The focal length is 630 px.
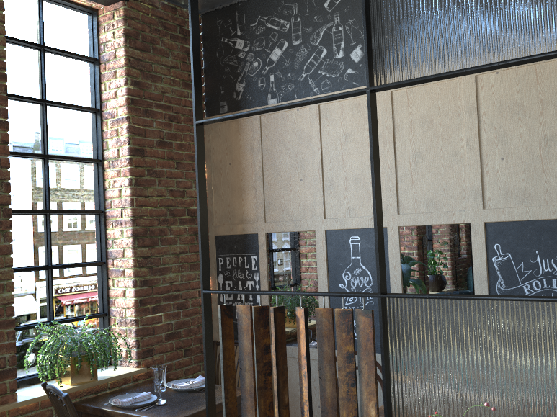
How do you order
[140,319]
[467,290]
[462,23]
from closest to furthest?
1. [462,23]
2. [467,290]
3. [140,319]

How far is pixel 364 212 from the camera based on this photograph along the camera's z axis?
13.2 ft

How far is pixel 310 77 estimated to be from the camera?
14.0ft

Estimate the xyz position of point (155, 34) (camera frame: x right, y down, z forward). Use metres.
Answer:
(-0.85, -1.20, 4.30)

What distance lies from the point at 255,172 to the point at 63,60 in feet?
4.88

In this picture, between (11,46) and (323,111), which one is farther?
(323,111)

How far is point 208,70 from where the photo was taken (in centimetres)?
471

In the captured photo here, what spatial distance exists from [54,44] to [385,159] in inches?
86.3

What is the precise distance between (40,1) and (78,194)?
1.23 meters

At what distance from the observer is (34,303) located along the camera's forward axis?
144 inches

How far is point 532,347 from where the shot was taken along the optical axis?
6.16 ft

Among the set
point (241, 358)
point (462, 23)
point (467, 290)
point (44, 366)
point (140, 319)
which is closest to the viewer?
point (462, 23)

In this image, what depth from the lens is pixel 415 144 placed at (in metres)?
3.87

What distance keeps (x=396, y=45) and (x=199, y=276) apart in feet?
9.21

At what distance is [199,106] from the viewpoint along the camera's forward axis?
2507mm

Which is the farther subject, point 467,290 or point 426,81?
point 467,290

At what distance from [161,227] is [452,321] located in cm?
260

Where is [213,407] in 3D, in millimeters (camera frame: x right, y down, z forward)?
(-251, 777, 2464)

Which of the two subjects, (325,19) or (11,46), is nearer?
(11,46)

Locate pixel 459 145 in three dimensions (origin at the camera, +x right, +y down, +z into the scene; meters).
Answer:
(1.00, -0.35, 3.74)

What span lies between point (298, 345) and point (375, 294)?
0.36 metres

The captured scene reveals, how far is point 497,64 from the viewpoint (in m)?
1.90

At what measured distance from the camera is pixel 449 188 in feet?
12.3
